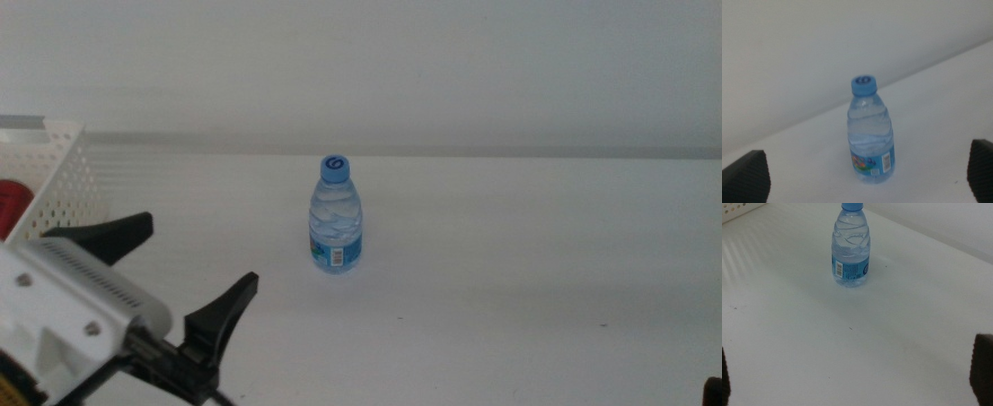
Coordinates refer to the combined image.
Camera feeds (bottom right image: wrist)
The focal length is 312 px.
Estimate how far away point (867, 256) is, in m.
0.536
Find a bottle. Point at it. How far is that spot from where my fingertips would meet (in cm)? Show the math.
Where the fingertips would meet: at (852, 372), depth ~ 11.9 cm
Bottle: at (850, 241), depth ~ 50.5 cm
Forward = object depth - fingertip depth = 50.5 - 11.9 = 38.6 cm
Right of the fingertips ~ 2.1 cm
Down from the fingertips ~ -10.8 cm
Straight-line distance = sqrt(forward**2 + right**2 + down**2) = sqrt(38.6**2 + 2.1**2 + (-10.8)**2) = 40.1 cm
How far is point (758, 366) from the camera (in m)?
0.453
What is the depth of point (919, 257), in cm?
64.1
